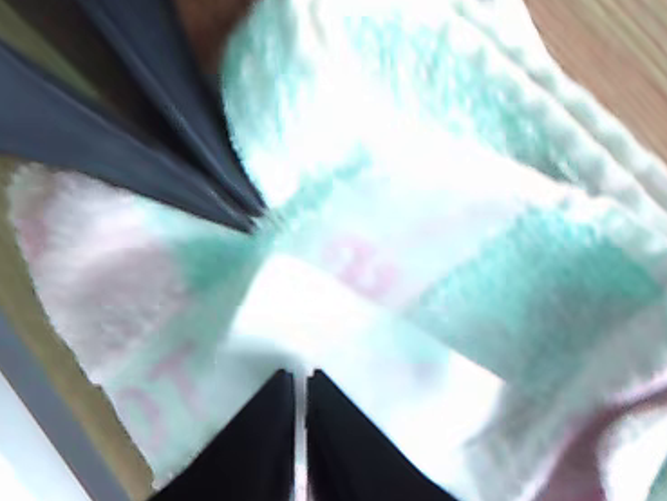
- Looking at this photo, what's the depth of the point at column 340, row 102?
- 14.3 cm.
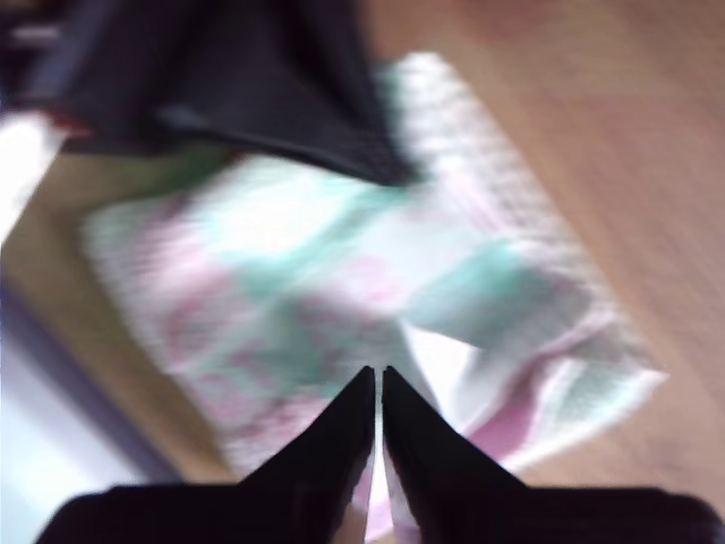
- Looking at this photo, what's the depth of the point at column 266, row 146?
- 10.5 cm.
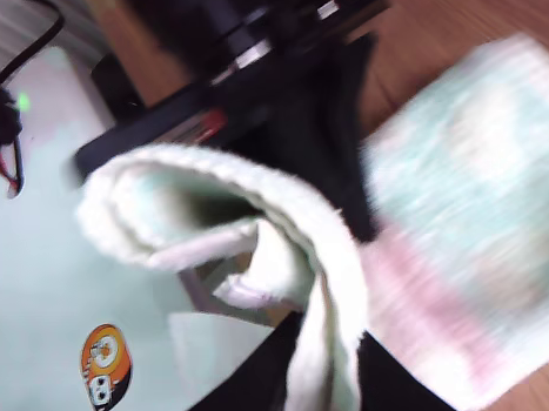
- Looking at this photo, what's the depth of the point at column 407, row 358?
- 21.3 cm.
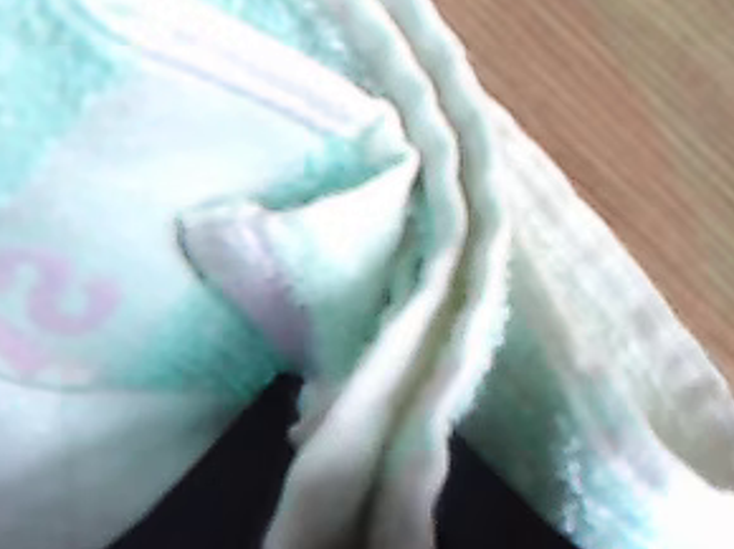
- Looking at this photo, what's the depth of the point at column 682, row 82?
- 12.8 cm.
